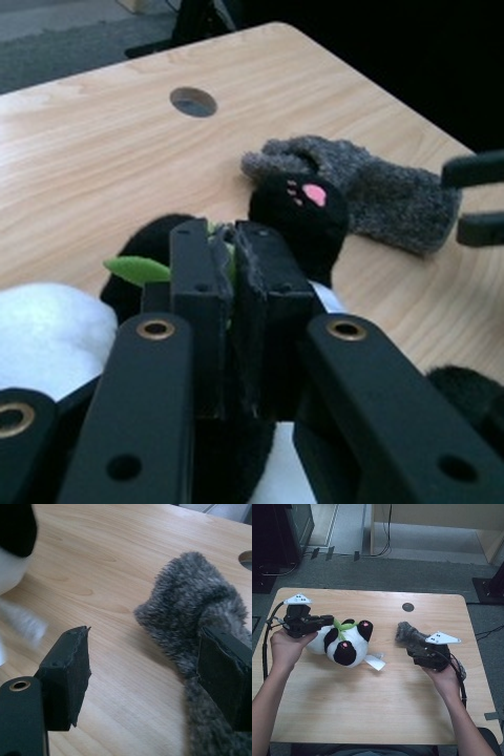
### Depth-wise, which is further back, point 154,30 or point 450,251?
point 154,30

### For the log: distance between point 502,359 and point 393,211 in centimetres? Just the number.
13.9

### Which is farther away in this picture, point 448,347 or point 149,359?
point 448,347

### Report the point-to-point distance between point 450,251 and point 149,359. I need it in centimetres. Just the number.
42.3

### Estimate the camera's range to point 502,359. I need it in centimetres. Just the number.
38.1

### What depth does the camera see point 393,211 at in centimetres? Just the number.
39.7

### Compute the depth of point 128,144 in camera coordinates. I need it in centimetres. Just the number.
38.7

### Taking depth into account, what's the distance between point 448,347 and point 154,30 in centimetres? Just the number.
180.5

